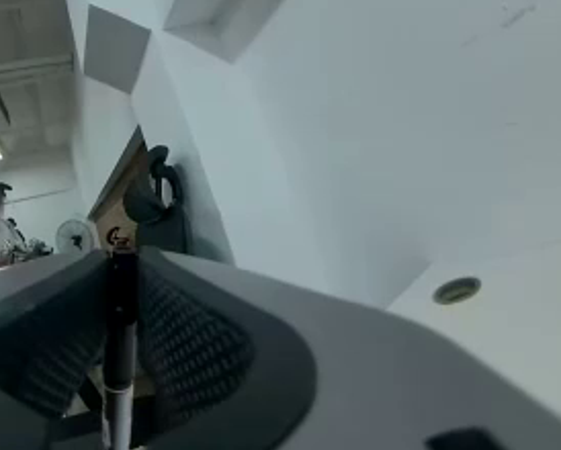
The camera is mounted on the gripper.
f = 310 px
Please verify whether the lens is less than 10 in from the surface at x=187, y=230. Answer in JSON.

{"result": false}

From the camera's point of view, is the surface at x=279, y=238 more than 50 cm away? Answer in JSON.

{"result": true}

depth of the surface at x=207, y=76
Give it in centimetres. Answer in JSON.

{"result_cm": 74.9}

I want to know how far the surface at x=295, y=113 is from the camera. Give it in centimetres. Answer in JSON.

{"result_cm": 71.1}

